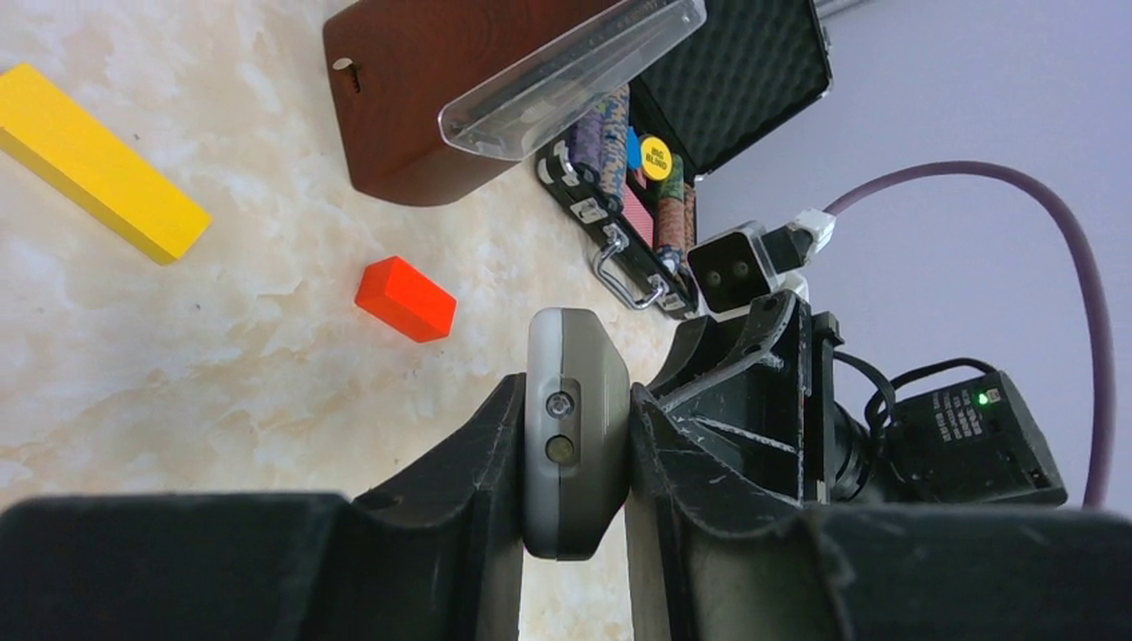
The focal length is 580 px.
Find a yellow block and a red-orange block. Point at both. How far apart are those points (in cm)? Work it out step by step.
Yellow block: at (100, 163), depth ≈ 21.1 cm
Red-orange block: at (406, 299), depth ≈ 31.3 cm
Offset across the image ≈ 9.7 cm
Depth offset = 31.3 - 21.1 = 10.2 cm
Straight-line distance = sqrt(offset across the image^2 + depth offset^2) = sqrt(9.7^2 + 10.2^2) = 14.1 cm
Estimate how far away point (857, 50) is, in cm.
78.2
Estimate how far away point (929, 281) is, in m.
0.731
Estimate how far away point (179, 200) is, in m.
0.232
